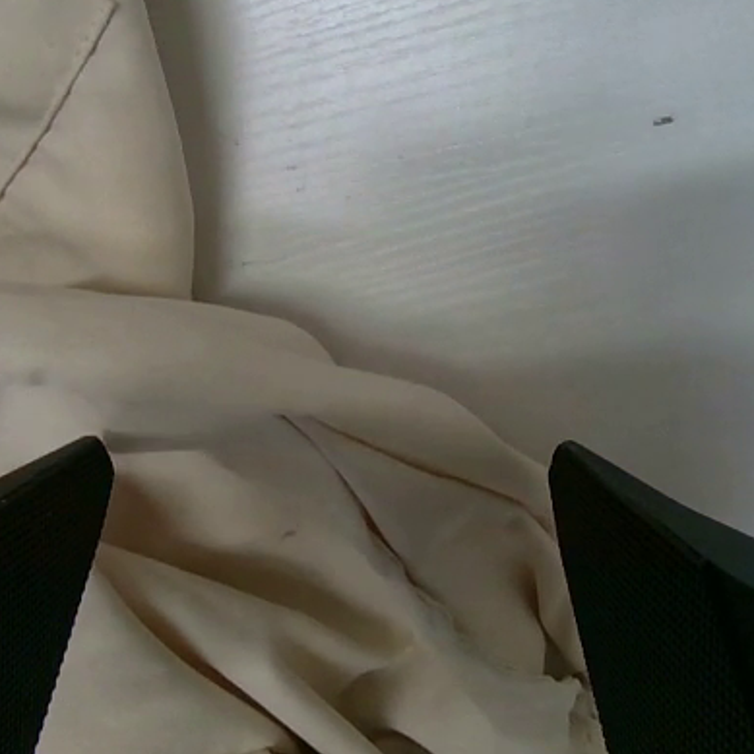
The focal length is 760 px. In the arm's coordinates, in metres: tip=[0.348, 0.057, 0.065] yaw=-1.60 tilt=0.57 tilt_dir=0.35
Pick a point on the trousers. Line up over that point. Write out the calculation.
Trousers: at (318, 630)
Spot straight below the gripper: (362, 398)
Offset right in the image ≈ -0.008 m
Offset up in the image ≈ -0.063 m
Image right, in the arm's axes = (cos(yaw), sin(yaw)) = (cos(-1.60), sin(-1.60)) = (-0.029, -1.000)
Image up, in the arm's axes = (-sin(yaw), cos(yaw)) = (1.000, -0.029)
Move = offset right × image right + offset up × image up = -0.008 × (-0.029, -1.000) + (-0.063) × (1.000, -0.029) = (-0.063, 0.010) m
Target = tip + move = (0.348, 0.057) + (-0.063, 0.010) = (0.285, 0.067) m
Length of the move = √((-0.063)² + 0.010²) = 0.064 m
Lined up to begin with (within 0.02 m)? 0.064 ≥ 0.02, so no
